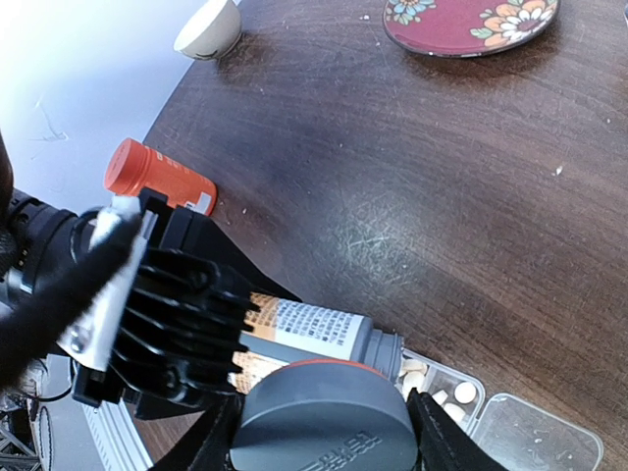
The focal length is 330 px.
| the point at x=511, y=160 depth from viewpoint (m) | 0.179 |
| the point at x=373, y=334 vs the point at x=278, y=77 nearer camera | point at x=373, y=334 |
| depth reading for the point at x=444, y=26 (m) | 0.230 |
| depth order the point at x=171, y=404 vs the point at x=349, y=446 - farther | point at x=171, y=404 |
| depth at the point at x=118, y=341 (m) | 0.065 |
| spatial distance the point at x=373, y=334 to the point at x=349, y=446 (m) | 0.071 |
